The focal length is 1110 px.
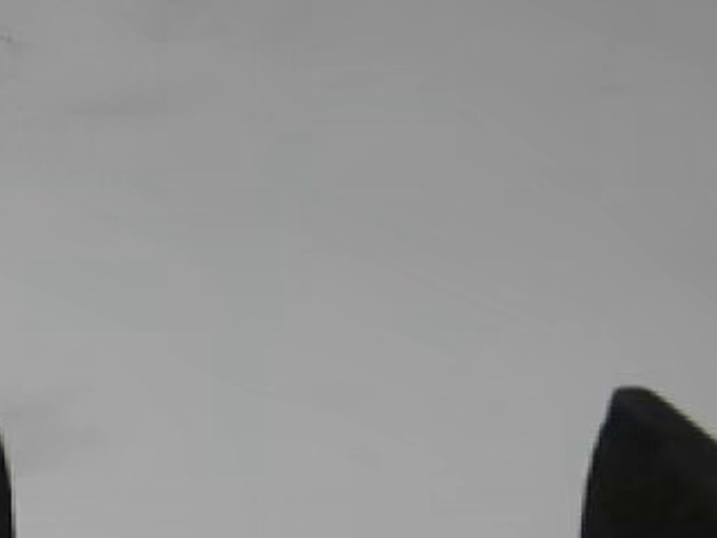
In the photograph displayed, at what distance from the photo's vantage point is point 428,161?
0.420 m

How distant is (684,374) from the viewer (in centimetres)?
37.1

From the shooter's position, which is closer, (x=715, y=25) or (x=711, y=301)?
(x=711, y=301)

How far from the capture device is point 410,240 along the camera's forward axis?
39.6cm

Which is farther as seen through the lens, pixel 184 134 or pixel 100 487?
pixel 184 134

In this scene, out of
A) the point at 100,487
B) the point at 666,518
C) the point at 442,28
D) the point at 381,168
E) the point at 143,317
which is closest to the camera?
the point at 666,518

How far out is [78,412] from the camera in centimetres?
34.6

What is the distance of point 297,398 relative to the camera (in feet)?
1.167

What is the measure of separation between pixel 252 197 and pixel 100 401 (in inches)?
3.81

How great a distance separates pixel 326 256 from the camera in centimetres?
39.0

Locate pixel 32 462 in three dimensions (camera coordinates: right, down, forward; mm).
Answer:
(-99, 59, 335)

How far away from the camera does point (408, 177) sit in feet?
1.360

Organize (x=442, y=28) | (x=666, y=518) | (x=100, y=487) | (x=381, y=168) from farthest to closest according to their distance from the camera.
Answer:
(x=442, y=28) > (x=381, y=168) > (x=100, y=487) > (x=666, y=518)

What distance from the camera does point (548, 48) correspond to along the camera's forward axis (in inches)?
18.16

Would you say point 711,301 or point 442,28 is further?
point 442,28

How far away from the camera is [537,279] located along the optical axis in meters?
0.390

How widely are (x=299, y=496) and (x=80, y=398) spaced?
77mm

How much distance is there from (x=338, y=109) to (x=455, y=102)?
0.154ft

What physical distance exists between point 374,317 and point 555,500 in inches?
3.31

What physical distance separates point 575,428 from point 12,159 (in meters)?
0.223

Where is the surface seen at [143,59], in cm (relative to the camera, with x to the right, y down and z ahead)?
(-8.6, -8.4, 44.2)

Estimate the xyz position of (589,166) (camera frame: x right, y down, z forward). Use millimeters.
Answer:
(87, -39, 423)

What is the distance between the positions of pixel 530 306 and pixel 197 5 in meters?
0.194
